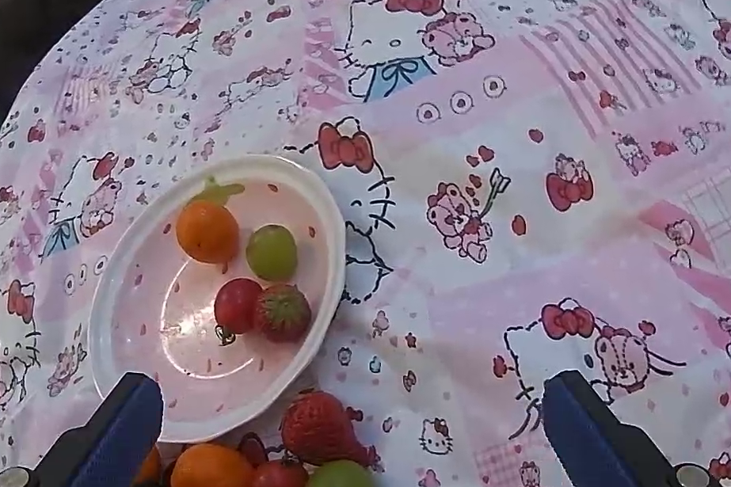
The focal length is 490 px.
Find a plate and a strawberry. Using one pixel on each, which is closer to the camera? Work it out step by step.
Plate: at (154, 323), depth ≈ 32.4 cm
Strawberry: at (316, 427), depth ≈ 21.1 cm
Compare the depths: 21.1 < 32.4
Closer to the camera: strawberry
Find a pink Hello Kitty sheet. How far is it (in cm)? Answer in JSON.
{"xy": [633, 108], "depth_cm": 22.8}
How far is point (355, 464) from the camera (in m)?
0.201
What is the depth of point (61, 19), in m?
0.808
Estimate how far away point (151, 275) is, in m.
0.342
